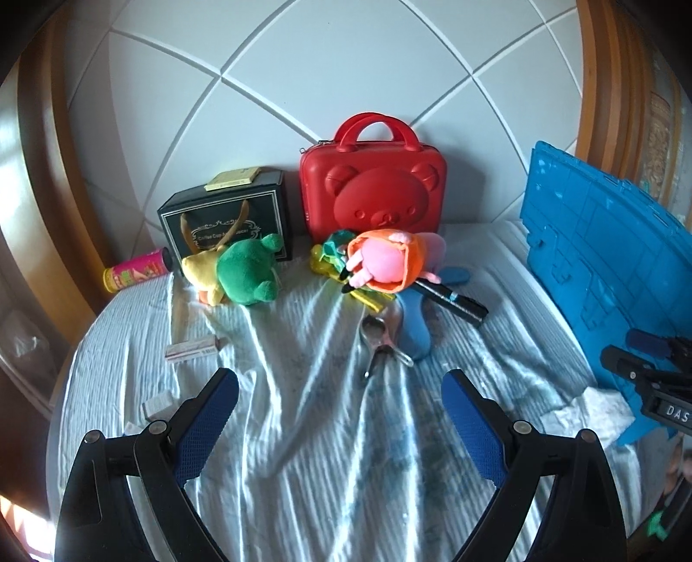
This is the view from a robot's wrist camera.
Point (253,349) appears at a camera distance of 39.6 centimeters.
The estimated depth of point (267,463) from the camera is 26.5 centimeters.
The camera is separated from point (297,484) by 24.8 centimeters.
